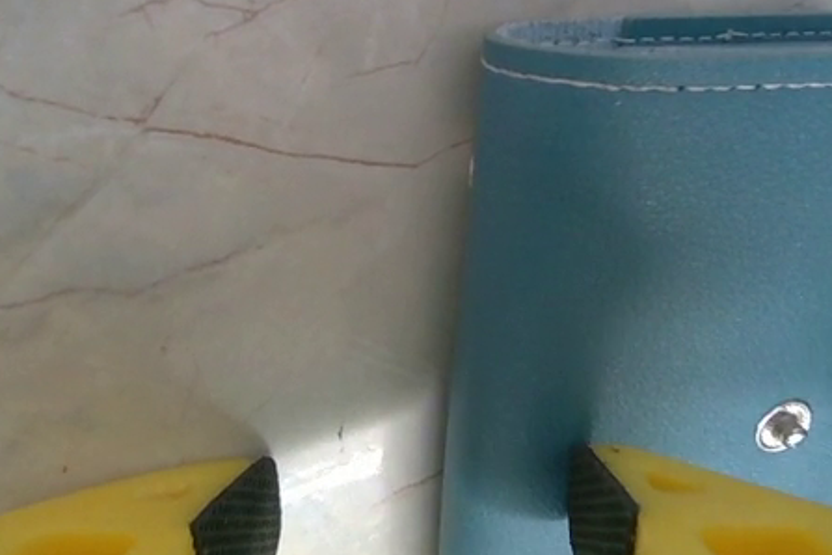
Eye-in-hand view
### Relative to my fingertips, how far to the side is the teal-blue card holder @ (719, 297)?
Right 3.6 centimetres

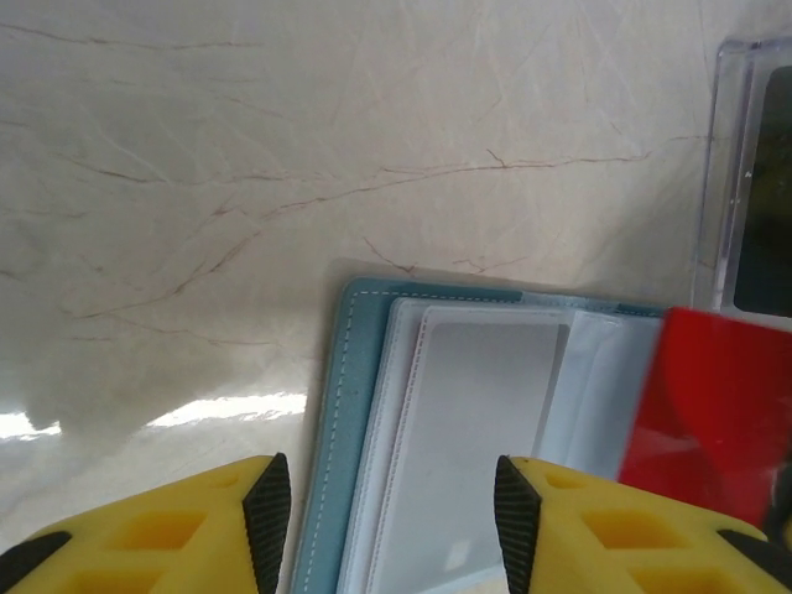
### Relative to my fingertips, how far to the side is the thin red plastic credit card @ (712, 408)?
Right 9.2 centimetres

